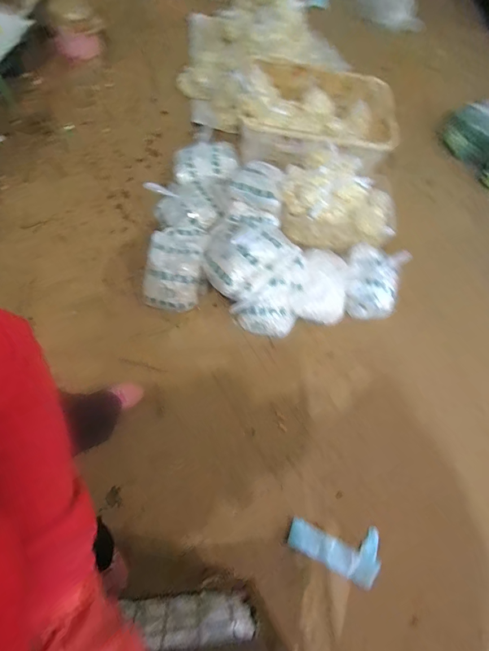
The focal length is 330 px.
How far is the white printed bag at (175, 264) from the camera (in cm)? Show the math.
Edge pixels: (175, 227), (175, 311)
Real span ≈ 33.6 cm
Apparent span = 311 − 227 = 84 px
Distance = focal length × real span ÷ apparent span = 330 × 33.6 ÷ 84 = 132.0 cm
